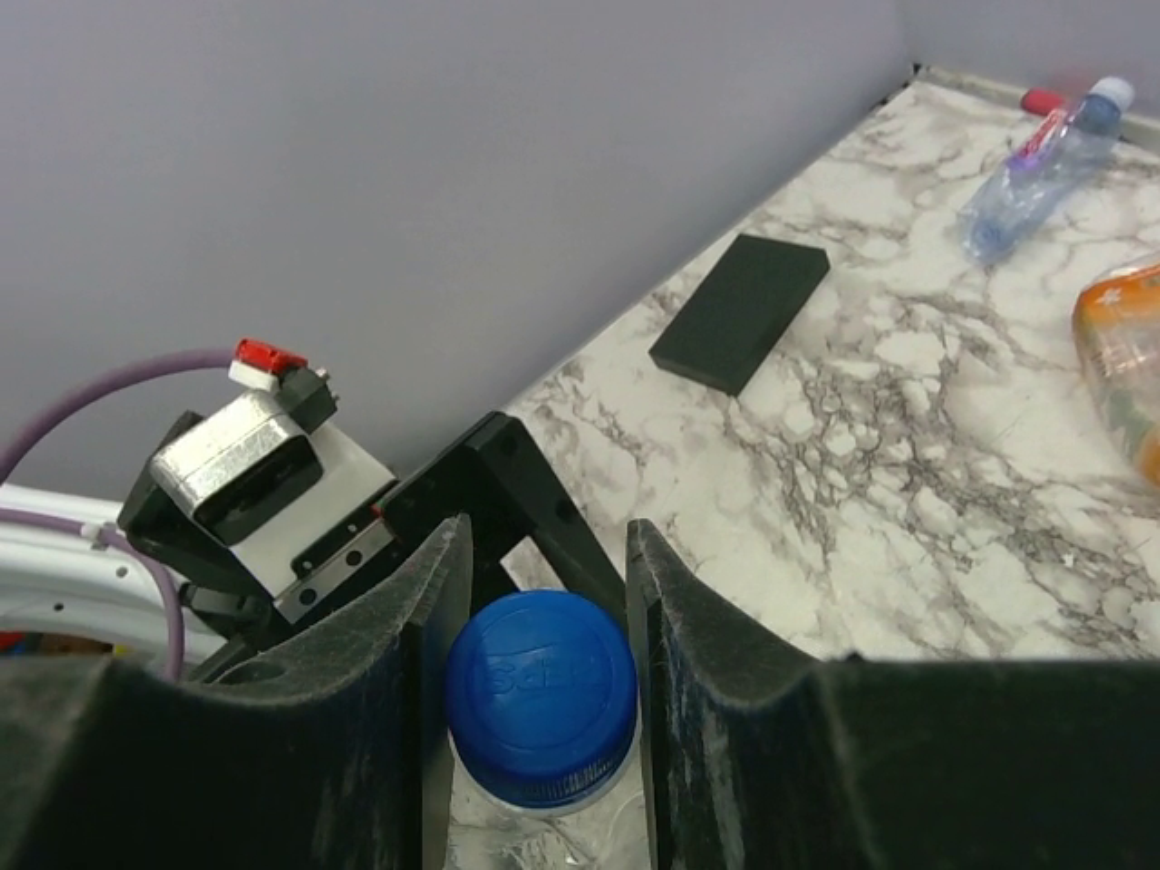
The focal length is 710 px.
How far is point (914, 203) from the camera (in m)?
0.655
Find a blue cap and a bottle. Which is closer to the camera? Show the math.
Blue cap: pixel (541, 678), depth: about 10.3 cm
Bottle: pixel (1073, 140), depth: about 58.6 cm
Depths: 10.3 < 58.6
Closer: blue cap
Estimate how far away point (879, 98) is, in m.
0.798
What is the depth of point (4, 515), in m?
0.374
